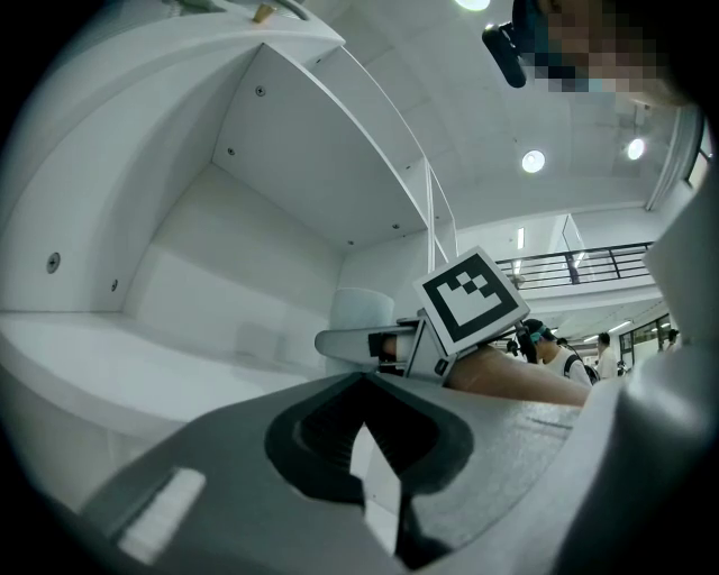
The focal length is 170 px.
distance from camera to the surface at column 275, row 317? Answer in centimetres. No need to be exact.
Answer: 30
distance from camera to the surface at column 478, row 220? Answer in centimetres. No need to be exact.
Answer: 330
distance from camera to the surface at column 429, row 153? Answer in centimetres. No need to be exact.
Answer: 267
distance from camera to the surface at column 500, row 225? Answer in centimetres. No need to be exact.
Answer: 306
distance from camera to the surface at column 495, row 304? Answer in centimetres. No need to be exact.
Answer: 10
distance from camera to the surface at column 454, row 320? Answer in centimetres. No need to be exact.
Answer: 11
What's the depth of the surface at column 403, row 146 in this frame? Answer in centimetres. No need to be exact.
Answer: 41
